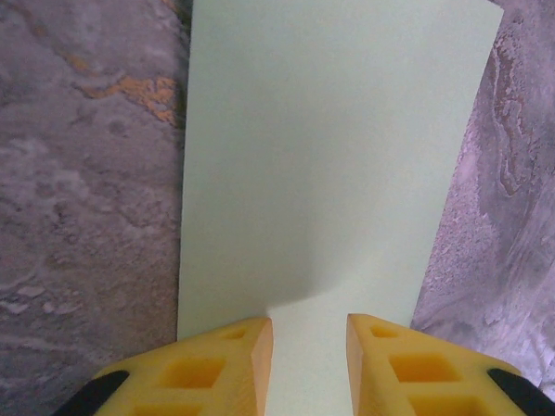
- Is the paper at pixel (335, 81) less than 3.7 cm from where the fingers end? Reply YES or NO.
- NO
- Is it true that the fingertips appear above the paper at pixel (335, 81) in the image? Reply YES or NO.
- NO
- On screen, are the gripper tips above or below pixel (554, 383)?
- above
